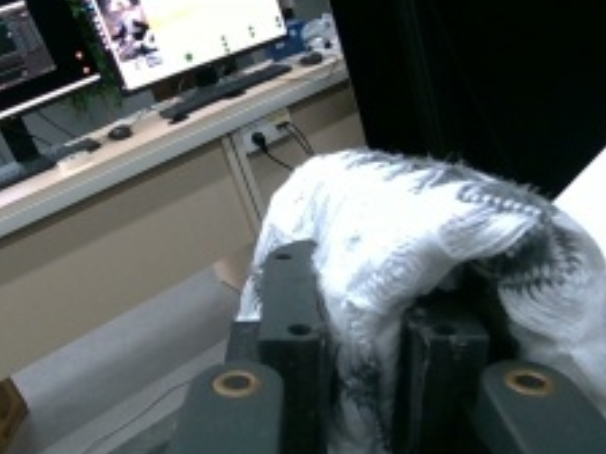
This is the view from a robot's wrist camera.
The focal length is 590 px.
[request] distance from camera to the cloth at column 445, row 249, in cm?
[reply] 8.0 cm.
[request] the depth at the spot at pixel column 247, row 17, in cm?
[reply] 199.7 cm.
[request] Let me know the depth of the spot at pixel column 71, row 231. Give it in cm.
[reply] 153.9 cm.
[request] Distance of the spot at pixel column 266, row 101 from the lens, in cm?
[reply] 172.9 cm.
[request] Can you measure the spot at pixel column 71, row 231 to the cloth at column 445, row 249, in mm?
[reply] 1588 mm.
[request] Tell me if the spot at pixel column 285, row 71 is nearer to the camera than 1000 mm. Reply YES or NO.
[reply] NO.
